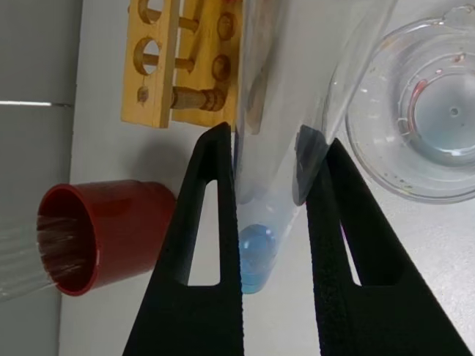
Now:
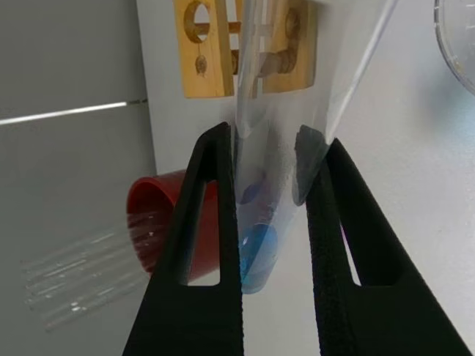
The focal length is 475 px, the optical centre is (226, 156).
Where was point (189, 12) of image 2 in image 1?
[140, 45]
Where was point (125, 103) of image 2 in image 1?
[50, 104]
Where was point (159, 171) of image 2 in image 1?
[73, 180]
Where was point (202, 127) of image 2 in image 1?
[124, 145]
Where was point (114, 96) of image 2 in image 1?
[41, 96]
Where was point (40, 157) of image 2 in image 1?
out of view
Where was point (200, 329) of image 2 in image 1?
on the gripper
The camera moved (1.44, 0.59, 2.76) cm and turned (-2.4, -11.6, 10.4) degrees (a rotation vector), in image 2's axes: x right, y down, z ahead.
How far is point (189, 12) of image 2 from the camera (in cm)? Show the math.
In image 1: (140, 45)
Lens distortion: small
With the camera's turn undone = (140, 45) rotated by (2.4, 11.6, -10.4) degrees = (216, 35)
Disparity in x = 216 − 189 = 27 px
Pixels from centre = 216 − 226 = -10 px
Depth = (focal length × move right − pixels from centre × move ahead) / disparity = (475 × 1.44 − (-10) × 2.76) / 27 = (684 − (-27.6)) / 27 = 711.6 / 27 = 26.4 cm
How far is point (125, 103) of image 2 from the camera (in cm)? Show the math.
In image 1: (50, 104)
Lens distortion: small
With the camera's turn undone = (50, 104) rotated by (2.4, 11.6, -10.4) degrees = (144, 110)
Disparity in x = 144 − 125 = 19 px
Pixels from centre = 144 − 226 = -82 px
Depth = (focal length × move right − pixels from centre × move ahead) / disparity = (475 × 1.44 − (-82) × 2.76) / 19 = (684 − (-226.32)) / 19 = 910.32 / 19 = 47.9 cm
